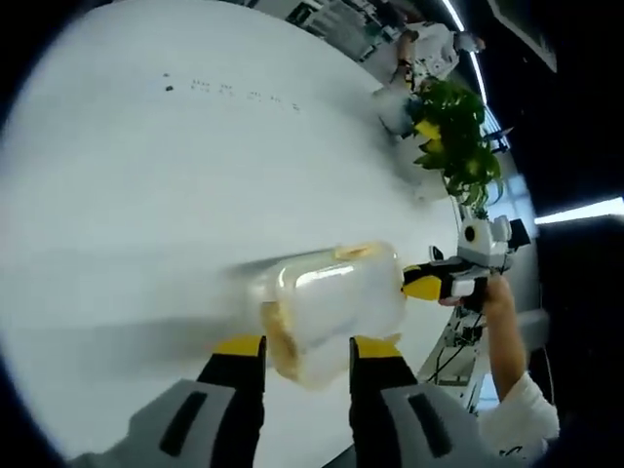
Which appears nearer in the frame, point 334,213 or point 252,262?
point 252,262

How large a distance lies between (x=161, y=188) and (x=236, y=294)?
0.13 m

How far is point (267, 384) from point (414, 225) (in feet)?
1.62

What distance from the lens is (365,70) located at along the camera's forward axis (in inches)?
27.61

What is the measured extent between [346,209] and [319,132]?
145 mm

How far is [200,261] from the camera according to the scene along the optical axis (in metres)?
0.17

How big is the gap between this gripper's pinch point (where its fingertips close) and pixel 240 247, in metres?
0.11

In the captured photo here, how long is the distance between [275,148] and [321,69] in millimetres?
384

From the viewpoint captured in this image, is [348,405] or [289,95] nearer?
[348,405]

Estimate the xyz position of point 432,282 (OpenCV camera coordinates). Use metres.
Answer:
(0.137, 0.045, 0.196)

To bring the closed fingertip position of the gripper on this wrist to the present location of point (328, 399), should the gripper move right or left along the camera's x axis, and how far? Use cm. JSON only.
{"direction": "right", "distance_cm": 2.8}

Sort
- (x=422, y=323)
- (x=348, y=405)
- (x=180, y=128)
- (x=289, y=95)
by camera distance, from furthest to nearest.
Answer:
(x=422, y=323) > (x=289, y=95) > (x=348, y=405) > (x=180, y=128)

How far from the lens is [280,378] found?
187 mm

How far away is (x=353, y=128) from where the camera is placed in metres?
0.41

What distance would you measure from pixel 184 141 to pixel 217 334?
0.20m

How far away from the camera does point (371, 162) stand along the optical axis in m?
0.42

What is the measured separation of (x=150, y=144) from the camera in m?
0.15

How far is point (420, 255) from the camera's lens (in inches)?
18.88

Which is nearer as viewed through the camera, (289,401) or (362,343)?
(362,343)

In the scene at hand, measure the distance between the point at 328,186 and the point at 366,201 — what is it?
95 millimetres

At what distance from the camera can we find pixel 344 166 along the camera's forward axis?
1.119 feet

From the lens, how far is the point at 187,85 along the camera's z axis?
17.9 centimetres

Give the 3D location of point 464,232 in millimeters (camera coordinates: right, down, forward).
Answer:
(233, -14, 243)

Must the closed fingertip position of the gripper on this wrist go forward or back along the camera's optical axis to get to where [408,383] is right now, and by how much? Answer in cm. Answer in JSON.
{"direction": "back", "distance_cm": 6.3}

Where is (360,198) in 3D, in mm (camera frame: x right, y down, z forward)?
(90, -76, 348)

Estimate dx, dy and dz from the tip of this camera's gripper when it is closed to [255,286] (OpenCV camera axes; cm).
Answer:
(-5.1, -0.6, 7.4)

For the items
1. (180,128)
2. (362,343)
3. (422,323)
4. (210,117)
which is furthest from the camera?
(422,323)
